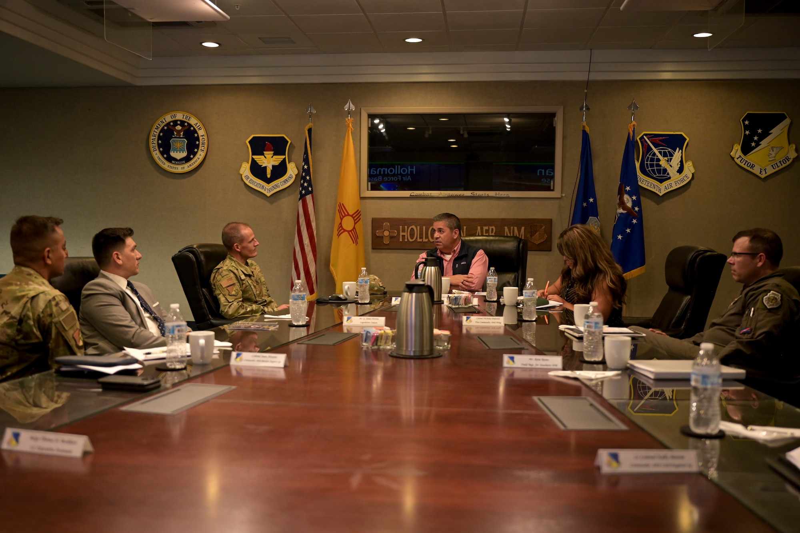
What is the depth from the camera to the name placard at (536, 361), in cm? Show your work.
Edge pixels: (502, 360), (562, 362)
Actual size across the line of sight ≈ 18.0 cm
Size in the image = √((562 − 502)² + (362 − 360)²) = 60 px
Focal length ≈ 600 px
Distance from the camera = focal length × actual size / size in the image = 600 × 18.0 / 60 = 180.0 cm
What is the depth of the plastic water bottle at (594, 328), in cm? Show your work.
Edge pixels: (593, 301), (593, 362)
Actual size across the line of sight ≈ 19.0 cm
Size in the image = 362 − 301 = 61 px
Distance from the camera = focal length × actual size / size in the image = 600 × 19.0 / 61 = 186.9 cm
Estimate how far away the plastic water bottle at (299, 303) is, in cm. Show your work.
Edge pixels: (298, 279), (298, 326)
Actual size across the line of sight ≈ 20.7 cm
Size in the image = 326 − 279 = 47 px
Distance from the camera = focal length × actual size / size in the image = 600 × 20.7 / 47 = 264.3 cm
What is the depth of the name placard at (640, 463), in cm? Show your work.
Edge pixels: (594, 461), (697, 461)
Actual size across the line of sight ≈ 17.0 cm
Size in the image = 697 − 594 = 103 px
Distance from the camera = focal length × actual size / size in the image = 600 × 17.0 / 103 = 99.0 cm
